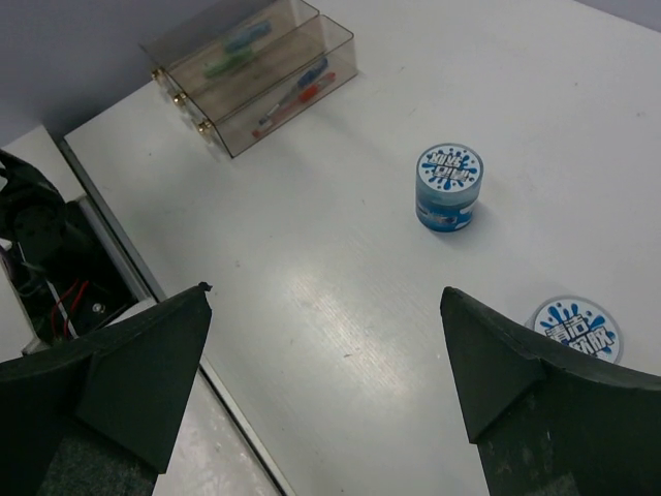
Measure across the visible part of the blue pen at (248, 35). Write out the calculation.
True span ≈ 8.4 cm
Edges: (224, 48), (270, 24)
Apparent span = √((270 - 224)² + (48 - 24)²) = 52 px
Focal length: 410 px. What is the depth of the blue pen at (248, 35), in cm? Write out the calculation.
Distance from the camera = focal length × true span / apparent span = 410 × 8.4 / 52 = 66.2 cm
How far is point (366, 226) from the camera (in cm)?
45.4
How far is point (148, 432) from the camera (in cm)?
10.3
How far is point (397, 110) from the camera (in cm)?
53.6
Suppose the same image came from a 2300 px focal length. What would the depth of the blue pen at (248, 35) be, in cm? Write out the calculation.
Distance from the camera = focal length × true span / apparent span = 2300 × 8.4 / 52 = 371.5 cm
